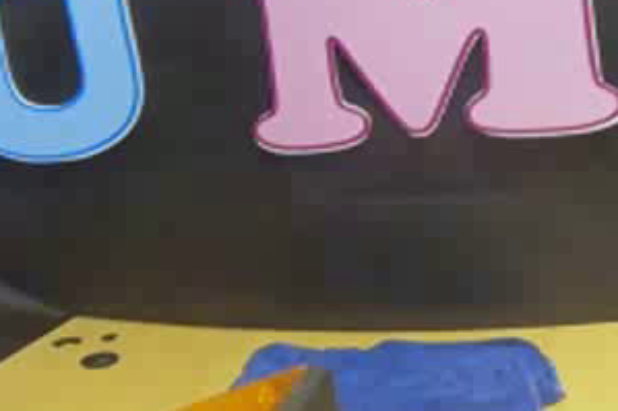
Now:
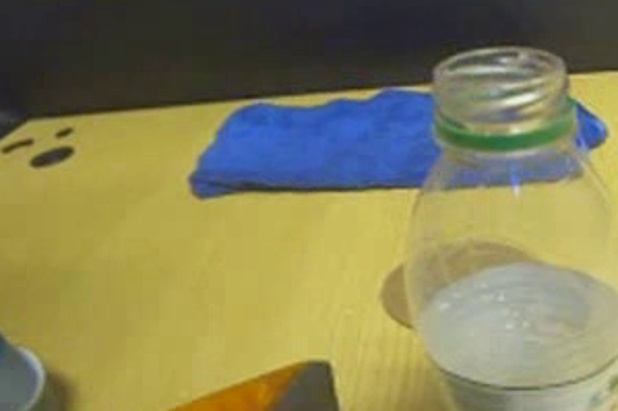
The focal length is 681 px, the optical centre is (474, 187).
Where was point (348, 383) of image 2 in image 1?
out of view
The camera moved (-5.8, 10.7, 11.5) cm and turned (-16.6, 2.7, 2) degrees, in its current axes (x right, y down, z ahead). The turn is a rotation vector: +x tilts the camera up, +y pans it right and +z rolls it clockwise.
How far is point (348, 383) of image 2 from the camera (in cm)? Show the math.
In image 1: out of view, so can't triangulate
Estimated depth ≈ 34.1 cm
